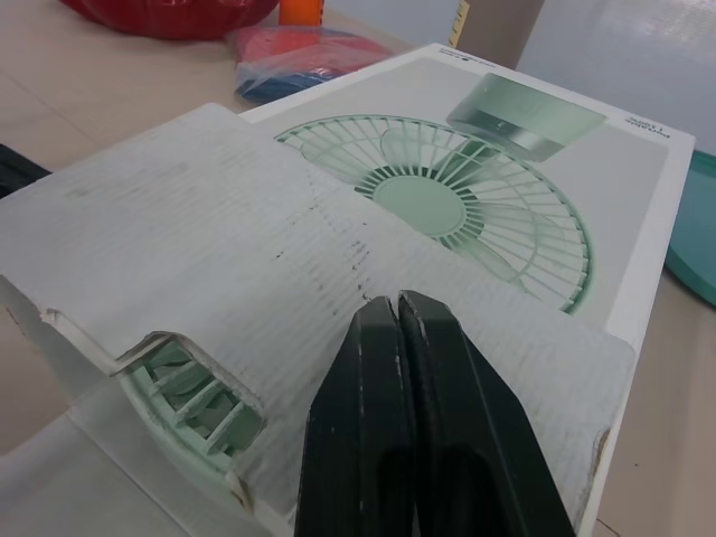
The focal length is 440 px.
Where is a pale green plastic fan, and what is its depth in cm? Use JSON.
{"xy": [476, 198], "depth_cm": 14.4}
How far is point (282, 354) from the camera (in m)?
0.093
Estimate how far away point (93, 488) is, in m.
0.140
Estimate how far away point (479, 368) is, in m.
0.072
